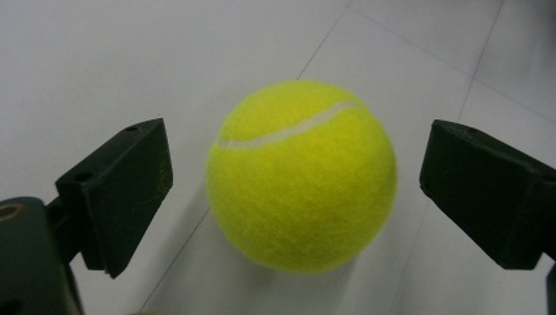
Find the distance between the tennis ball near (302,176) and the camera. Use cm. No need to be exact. approx. 7 cm
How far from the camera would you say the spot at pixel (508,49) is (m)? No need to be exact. approx. 0.19 m
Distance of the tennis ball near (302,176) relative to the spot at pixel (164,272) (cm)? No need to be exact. approx. 8 cm
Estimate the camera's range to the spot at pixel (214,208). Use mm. approx. 87 mm
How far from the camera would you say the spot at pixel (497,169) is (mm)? approx. 69 mm
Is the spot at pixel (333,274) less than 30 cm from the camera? yes
